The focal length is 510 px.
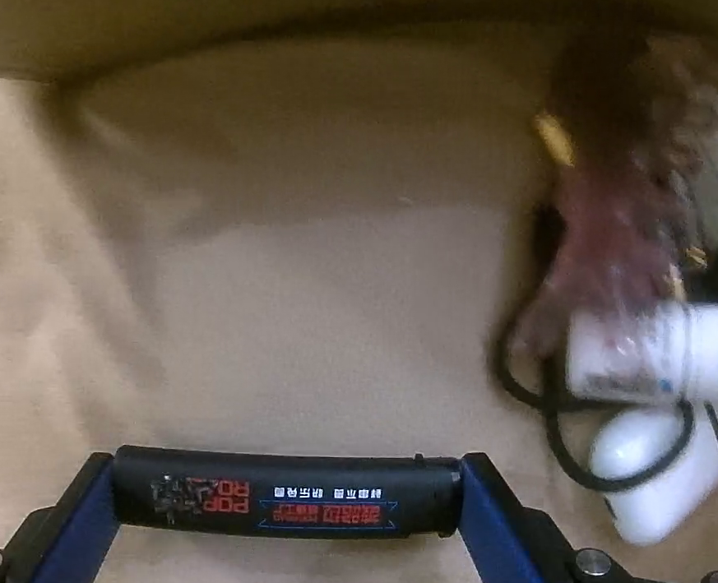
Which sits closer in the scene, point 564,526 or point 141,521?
point 141,521

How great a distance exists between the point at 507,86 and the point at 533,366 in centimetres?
7.6

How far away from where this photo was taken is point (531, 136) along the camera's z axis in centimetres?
12.9

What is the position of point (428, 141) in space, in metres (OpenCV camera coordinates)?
(0.018, -0.038, 0.125)

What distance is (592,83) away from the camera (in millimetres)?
129

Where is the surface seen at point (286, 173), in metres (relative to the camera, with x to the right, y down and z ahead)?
(-0.017, -0.029, 0.120)

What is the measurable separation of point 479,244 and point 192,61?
89mm

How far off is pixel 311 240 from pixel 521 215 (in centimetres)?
5.5

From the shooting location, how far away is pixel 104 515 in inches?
3.54

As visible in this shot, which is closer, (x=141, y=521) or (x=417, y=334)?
(x=141, y=521)

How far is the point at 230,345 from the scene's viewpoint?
0.390ft

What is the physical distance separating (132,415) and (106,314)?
0.087 ft

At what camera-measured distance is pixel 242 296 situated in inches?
4.70

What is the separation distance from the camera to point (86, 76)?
0.374ft

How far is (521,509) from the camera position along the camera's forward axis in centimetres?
8.9

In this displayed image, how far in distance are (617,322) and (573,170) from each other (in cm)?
4.1

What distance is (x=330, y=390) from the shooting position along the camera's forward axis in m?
0.122

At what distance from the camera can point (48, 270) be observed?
0.370 feet

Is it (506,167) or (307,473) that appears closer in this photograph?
(307,473)

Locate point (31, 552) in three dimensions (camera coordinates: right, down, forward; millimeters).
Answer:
(-54, 44, 63)

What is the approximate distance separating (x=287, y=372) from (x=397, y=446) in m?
0.034
